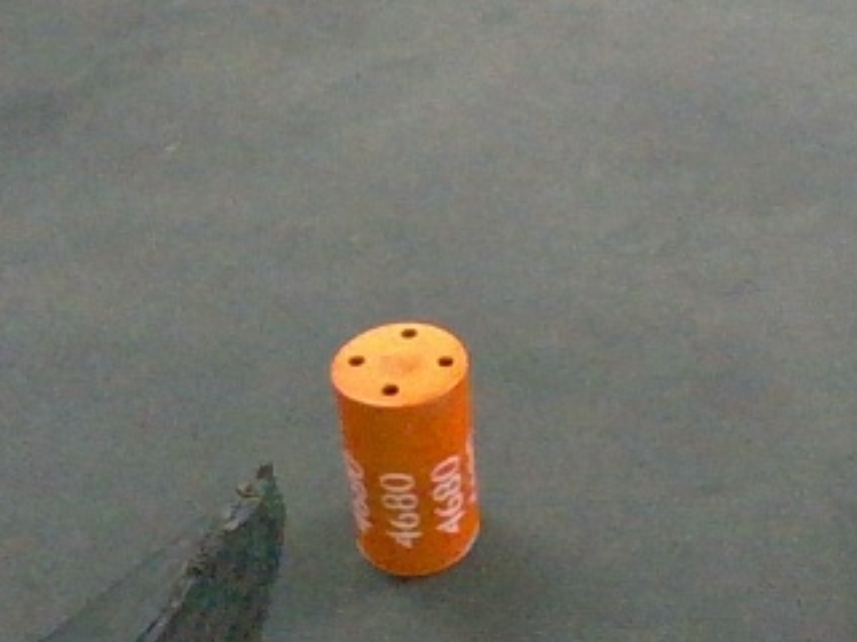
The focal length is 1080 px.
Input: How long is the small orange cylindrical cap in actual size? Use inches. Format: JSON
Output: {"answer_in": 3.6}
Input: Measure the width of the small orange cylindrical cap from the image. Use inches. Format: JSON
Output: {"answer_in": 1.7}
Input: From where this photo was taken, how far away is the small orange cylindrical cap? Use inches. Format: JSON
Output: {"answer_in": 13.8}
